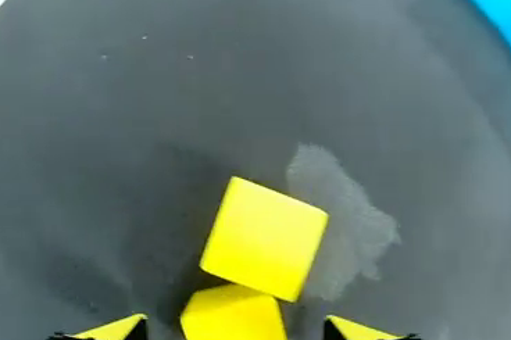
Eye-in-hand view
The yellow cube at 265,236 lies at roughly 8.6 cm from the camera.
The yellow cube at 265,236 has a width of 3.2 cm.
